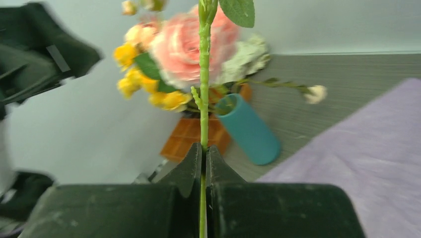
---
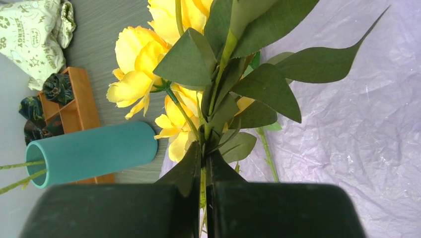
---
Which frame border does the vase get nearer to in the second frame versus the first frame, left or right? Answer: left
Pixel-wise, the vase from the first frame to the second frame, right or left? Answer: left
